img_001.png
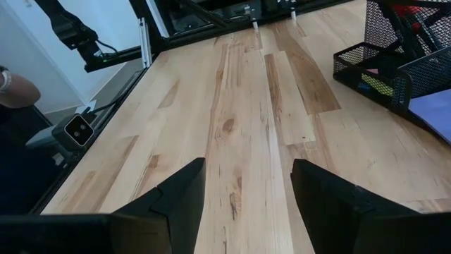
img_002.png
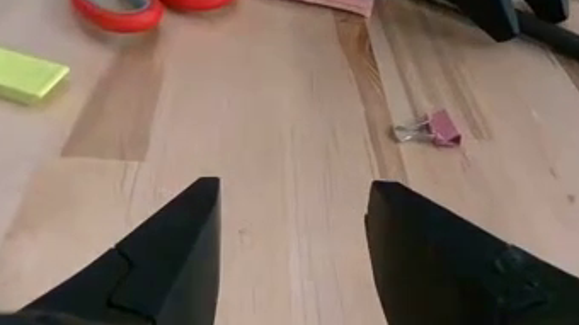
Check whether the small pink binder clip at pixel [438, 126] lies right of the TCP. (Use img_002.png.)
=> Yep
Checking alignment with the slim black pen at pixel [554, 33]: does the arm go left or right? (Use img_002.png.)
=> right
